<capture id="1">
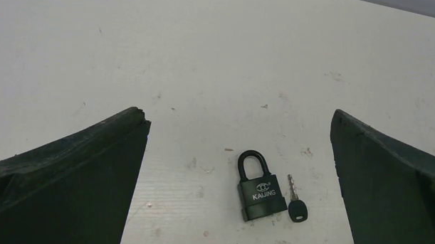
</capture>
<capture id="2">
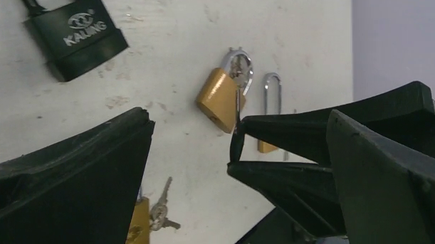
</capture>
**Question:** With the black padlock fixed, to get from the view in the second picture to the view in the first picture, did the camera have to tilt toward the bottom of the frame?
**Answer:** No

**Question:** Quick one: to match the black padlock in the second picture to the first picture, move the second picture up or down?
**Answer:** Down

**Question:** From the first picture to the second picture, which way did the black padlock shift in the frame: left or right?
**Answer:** Left

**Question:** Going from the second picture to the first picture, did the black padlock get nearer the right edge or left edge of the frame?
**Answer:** Right edge

